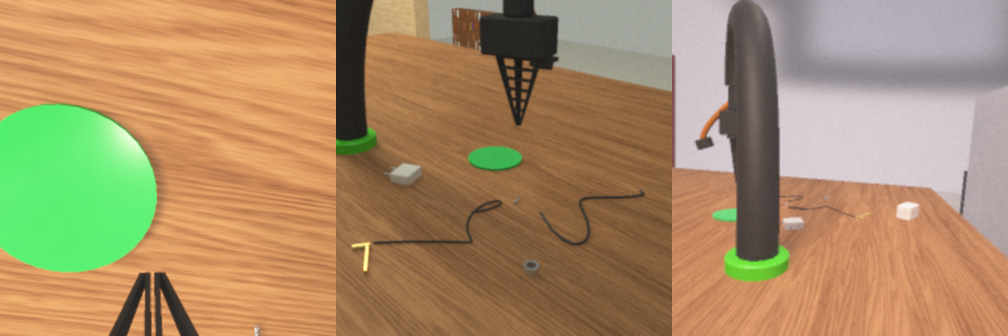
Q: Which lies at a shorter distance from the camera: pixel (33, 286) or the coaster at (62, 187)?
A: the coaster at (62, 187)
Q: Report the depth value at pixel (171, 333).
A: 0.201 metres
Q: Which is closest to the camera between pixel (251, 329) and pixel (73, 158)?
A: pixel (73, 158)
